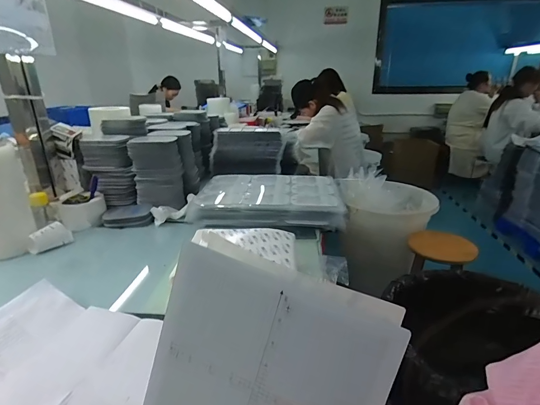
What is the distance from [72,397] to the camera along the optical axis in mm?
411

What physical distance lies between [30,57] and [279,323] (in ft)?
3.340

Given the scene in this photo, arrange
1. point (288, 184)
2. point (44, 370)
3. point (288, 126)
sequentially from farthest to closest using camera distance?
point (288, 126) → point (288, 184) → point (44, 370)

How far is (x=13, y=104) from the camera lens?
0.871m

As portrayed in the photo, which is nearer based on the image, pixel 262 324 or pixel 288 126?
pixel 262 324

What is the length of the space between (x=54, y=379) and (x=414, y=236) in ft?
5.004

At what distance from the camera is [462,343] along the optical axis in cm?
107.2

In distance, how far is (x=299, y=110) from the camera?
2292 mm

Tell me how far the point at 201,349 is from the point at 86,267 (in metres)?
0.746

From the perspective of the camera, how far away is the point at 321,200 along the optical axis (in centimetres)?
91.7

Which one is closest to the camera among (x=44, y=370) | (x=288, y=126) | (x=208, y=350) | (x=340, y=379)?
(x=340, y=379)

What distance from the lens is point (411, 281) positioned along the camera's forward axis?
1053 millimetres

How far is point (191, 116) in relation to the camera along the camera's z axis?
133.8cm

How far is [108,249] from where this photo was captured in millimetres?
896

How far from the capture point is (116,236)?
0.905m

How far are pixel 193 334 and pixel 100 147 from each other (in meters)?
0.864

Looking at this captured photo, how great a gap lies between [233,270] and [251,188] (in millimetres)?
771

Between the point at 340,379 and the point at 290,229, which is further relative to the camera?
the point at 290,229

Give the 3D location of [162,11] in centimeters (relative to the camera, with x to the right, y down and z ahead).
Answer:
(-75.9, -135.1, 231.2)

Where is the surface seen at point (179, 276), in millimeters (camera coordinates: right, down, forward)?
(-76, 62, 276)

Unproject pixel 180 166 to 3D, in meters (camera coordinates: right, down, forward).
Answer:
(-0.276, -0.112, 1.006)

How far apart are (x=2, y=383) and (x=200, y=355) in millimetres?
365

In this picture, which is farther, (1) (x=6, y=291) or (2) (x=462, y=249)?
(2) (x=462, y=249)
